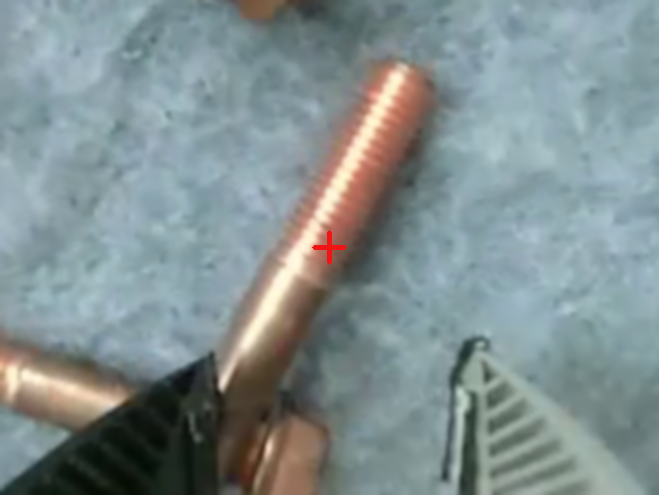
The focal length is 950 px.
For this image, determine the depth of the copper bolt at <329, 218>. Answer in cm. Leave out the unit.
12.4

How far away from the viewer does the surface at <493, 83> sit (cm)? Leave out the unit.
12.7

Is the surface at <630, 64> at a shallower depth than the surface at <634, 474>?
yes

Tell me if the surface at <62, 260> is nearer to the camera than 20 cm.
yes

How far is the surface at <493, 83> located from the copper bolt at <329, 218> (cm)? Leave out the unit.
2.8

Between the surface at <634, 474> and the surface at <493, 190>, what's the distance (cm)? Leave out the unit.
5.2

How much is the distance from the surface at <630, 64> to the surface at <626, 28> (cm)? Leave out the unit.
0.5

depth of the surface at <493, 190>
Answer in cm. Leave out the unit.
13.3

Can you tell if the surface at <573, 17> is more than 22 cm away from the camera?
no

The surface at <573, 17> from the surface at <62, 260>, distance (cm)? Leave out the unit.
7.8

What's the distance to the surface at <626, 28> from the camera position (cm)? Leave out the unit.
12.5

